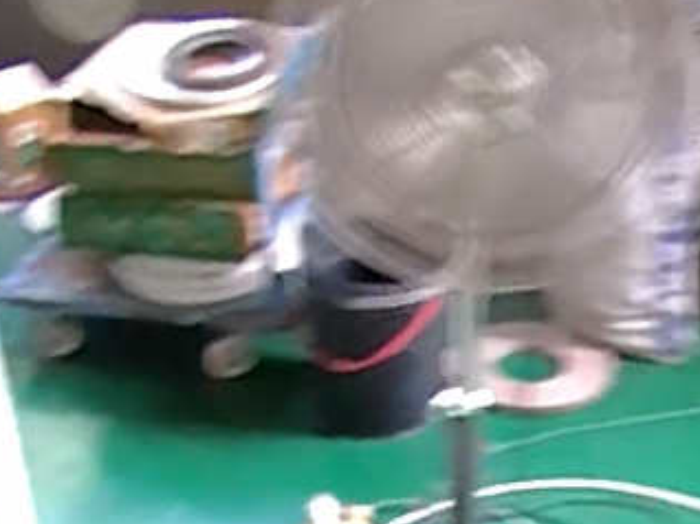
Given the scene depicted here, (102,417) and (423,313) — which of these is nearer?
(423,313)

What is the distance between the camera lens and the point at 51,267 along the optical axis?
256.4cm

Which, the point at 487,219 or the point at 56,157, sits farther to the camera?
the point at 56,157

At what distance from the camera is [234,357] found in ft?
8.90

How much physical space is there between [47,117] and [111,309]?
42.3cm

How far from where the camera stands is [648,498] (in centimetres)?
242.6

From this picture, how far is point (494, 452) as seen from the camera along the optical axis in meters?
2.54

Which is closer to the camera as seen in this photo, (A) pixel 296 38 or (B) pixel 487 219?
(B) pixel 487 219

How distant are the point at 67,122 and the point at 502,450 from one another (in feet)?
3.61

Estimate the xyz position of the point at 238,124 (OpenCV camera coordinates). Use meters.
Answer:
(-0.213, -0.263, 2.362)

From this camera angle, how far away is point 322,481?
8.254ft

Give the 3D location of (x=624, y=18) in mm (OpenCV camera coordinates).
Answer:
(318, -283, 1475)

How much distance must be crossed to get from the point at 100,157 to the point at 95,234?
15.9 centimetres

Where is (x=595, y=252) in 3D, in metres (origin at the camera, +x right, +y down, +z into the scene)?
(0.537, -0.021, 2.768)

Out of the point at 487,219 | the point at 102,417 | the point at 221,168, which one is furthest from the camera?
the point at 102,417

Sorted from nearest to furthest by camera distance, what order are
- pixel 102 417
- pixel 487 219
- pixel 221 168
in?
pixel 487 219 → pixel 221 168 → pixel 102 417

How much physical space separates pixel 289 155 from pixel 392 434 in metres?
0.60

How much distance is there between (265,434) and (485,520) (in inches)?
23.06

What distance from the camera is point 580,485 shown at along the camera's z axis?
2414mm

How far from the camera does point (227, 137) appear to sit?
234.6 centimetres

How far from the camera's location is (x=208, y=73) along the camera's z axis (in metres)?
2.66

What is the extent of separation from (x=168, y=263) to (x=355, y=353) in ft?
1.46

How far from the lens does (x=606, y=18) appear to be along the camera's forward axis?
1476mm
